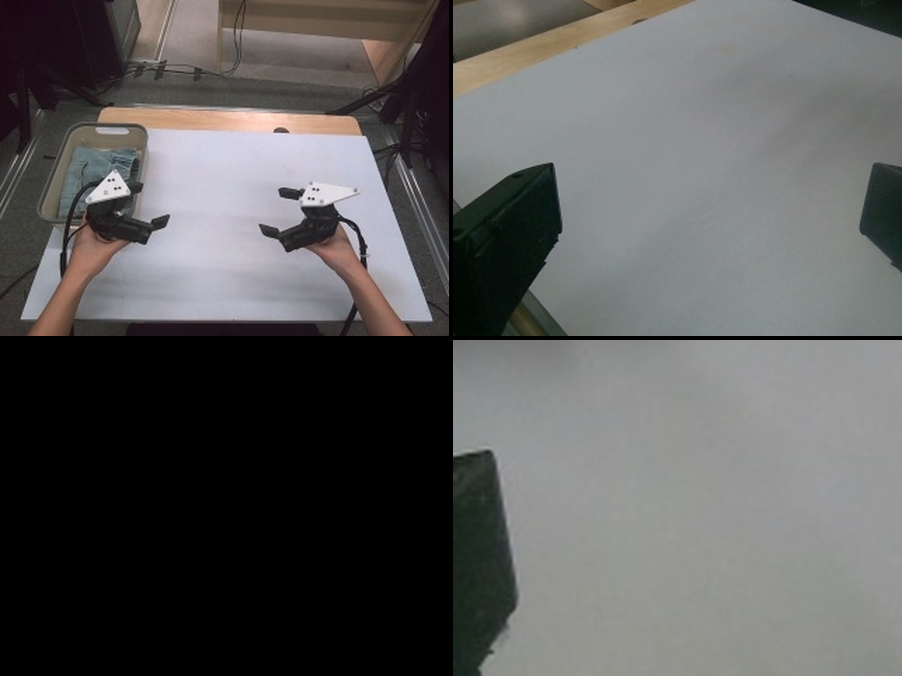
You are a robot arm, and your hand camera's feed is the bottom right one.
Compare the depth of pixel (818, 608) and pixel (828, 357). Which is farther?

pixel (828, 357)

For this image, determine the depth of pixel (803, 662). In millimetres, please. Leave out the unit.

220

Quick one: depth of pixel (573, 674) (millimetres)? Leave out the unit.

231

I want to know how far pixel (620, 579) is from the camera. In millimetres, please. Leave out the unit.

254

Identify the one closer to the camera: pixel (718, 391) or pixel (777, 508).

pixel (777, 508)

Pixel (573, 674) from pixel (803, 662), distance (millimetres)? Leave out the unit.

75

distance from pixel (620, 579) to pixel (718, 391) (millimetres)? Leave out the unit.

108

